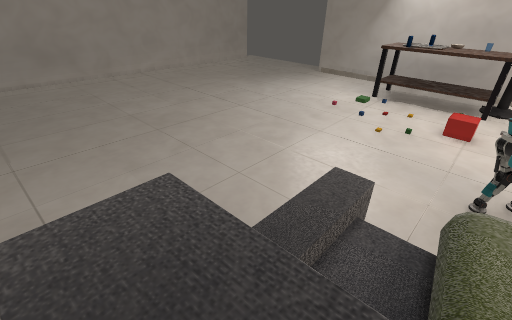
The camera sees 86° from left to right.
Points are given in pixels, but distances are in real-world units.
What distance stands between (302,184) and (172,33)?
4.744 metres

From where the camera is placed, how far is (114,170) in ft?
6.980

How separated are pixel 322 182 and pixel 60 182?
1927mm

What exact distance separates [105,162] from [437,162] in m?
2.787

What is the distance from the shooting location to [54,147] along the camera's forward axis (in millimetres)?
2438

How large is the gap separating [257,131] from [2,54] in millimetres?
3753

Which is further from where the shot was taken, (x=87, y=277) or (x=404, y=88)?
(x=404, y=88)

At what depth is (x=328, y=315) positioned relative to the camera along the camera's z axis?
253mm

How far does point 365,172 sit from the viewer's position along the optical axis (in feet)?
7.213

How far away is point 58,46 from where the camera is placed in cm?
417.0

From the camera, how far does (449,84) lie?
12.786ft

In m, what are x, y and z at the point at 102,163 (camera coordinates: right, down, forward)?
(-1.234, 0.028, 2.216)

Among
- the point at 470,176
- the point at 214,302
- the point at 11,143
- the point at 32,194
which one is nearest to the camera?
the point at 214,302

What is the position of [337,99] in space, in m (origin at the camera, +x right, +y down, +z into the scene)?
(1.177, -0.874, 3.981)

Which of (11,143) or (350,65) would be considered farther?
(350,65)

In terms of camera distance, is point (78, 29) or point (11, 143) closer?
point (11, 143)

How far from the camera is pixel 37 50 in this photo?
13.144ft

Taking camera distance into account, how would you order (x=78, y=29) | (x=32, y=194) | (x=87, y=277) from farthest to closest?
(x=78, y=29) → (x=32, y=194) → (x=87, y=277)

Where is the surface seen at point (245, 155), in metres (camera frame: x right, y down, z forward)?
(-0.091, -0.039, 2.399)

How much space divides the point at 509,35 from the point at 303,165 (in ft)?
12.288

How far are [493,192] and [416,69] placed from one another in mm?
3509

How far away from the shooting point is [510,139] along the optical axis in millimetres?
1472

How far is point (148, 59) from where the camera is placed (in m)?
5.242
